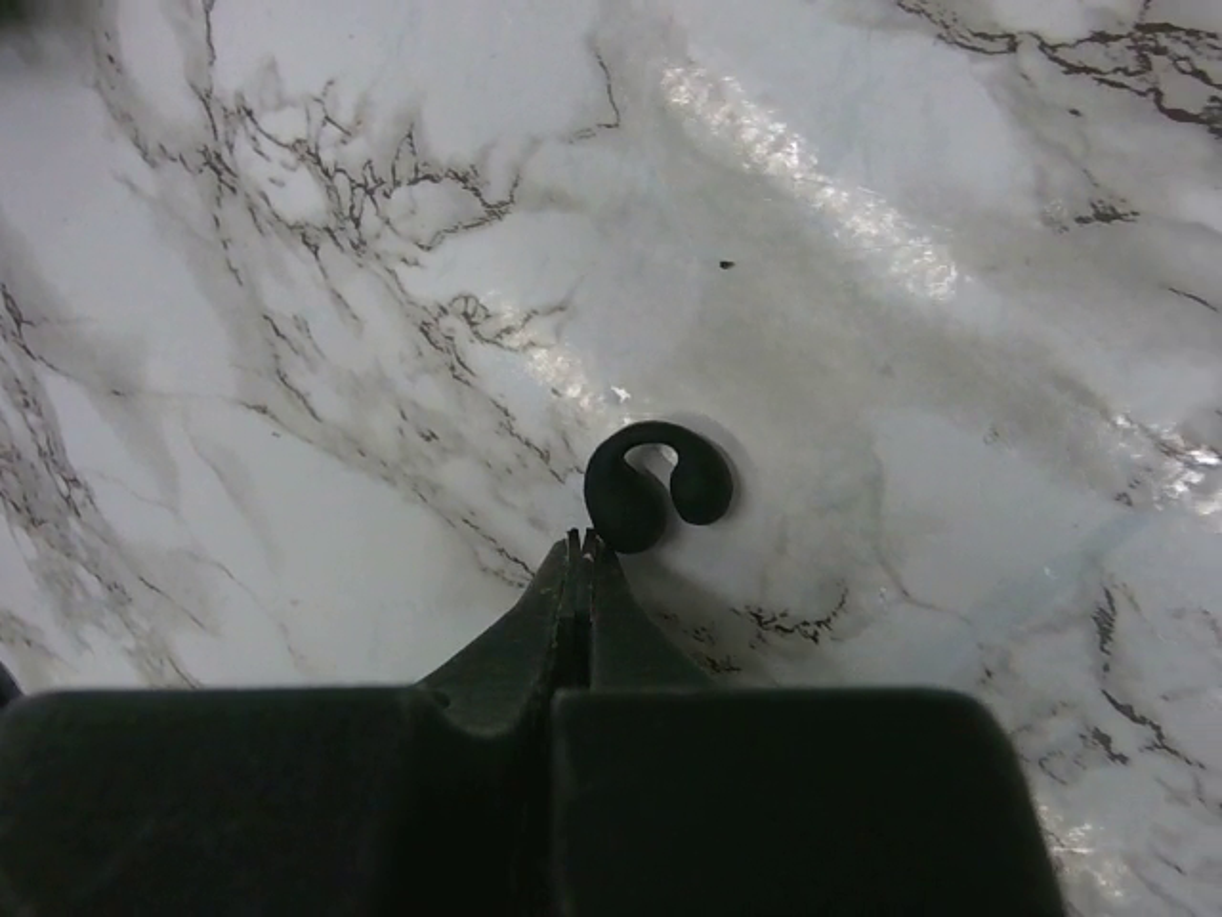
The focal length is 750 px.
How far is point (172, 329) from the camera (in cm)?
19.3
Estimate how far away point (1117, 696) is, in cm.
12.1
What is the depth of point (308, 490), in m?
0.181
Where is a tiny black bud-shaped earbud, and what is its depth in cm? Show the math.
Position in the image: (625, 507)
Edge pixels: (589, 507), (721, 453)
Apparent size = √((721 − 589)² + (507 − 453)²) = 143 px
Real size ≈ 2.8 cm
Depth = focal length × real size / apparent size = 750 × 2.8 / 143 = 14.7 cm
